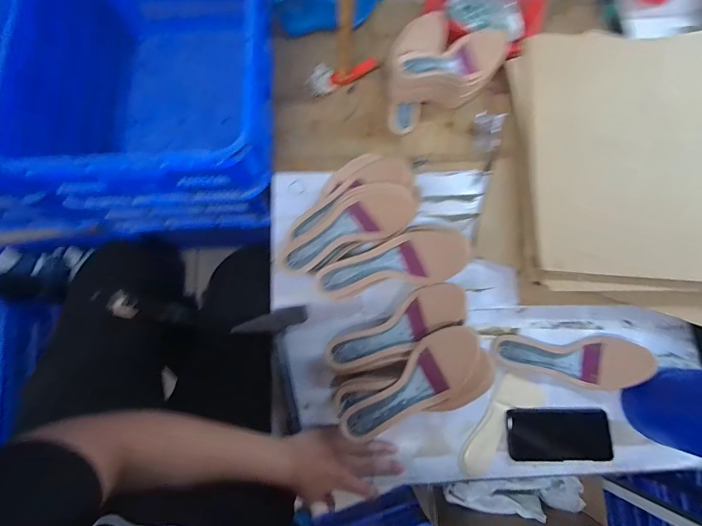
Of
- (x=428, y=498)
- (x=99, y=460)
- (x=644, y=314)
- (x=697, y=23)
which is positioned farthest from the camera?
(x=428, y=498)

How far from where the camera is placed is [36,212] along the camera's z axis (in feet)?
2.66

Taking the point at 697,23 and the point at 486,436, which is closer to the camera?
the point at 486,436

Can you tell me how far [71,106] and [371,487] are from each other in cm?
97.8

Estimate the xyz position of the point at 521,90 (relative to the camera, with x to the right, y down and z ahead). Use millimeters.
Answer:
(331, -334, 676)

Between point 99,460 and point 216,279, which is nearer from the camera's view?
point 99,460

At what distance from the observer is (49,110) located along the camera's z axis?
2.362 ft

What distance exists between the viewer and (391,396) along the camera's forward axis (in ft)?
1.73

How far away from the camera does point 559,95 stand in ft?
2.14

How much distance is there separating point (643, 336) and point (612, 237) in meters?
0.20

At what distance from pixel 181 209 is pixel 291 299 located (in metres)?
0.35

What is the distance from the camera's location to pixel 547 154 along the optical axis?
682 millimetres

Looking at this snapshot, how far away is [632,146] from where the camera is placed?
0.60m

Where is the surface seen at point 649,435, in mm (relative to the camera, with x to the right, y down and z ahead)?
(486, 281, 567)

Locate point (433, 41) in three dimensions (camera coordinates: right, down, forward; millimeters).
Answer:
(172, -462, 727)

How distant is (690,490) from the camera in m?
0.90

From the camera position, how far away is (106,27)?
823 mm

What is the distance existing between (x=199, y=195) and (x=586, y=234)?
0.73 m

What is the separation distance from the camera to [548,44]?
667mm

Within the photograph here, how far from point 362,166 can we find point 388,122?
0.14 m

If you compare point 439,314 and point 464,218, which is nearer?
point 439,314

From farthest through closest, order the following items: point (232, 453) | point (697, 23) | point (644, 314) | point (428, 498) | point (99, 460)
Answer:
point (428, 498)
point (697, 23)
point (644, 314)
point (232, 453)
point (99, 460)

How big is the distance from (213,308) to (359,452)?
1.209ft
